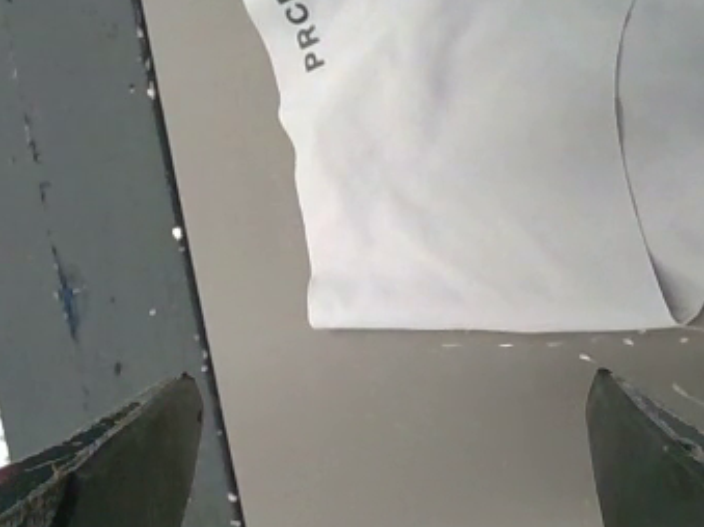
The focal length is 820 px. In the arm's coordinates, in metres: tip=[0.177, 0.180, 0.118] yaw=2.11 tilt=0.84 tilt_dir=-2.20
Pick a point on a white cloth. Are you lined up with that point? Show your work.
White cloth: at (601, 32)
Spot straight below the gripper: (541, 316)
Error right in the image ≈ 0.016 m
Error up in the image ≈ 0.084 m
Image right, in the arm's axes = (cos(yaw), sin(yaw)) = (cos(2.11), sin(2.11)) = (-0.513, 0.858)
Image up, in the arm's axes = (-sin(yaw), cos(yaw)) = (-0.858, -0.513)
Move = error right × image right + error up × image up = 0.016 × (-0.513, 0.858) + 0.084 × (-0.858, -0.513) = (-0.080, -0.029) m
New position = tip + move = (0.177, 0.180) + (-0.080, -0.029) = (0.097, 0.151) m
Distance to move = √((-0.080)² + (-0.029)²) = 0.085 m
Lined up (within 0.02 m)? 0.085 ≥ 0.02, so no
